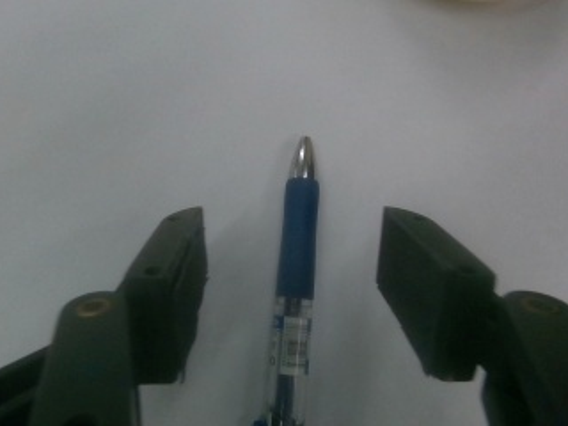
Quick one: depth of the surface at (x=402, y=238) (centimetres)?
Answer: 8.9cm
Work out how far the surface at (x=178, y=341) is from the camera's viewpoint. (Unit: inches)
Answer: 2.8in
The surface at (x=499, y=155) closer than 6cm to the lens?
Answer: no
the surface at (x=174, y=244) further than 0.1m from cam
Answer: no
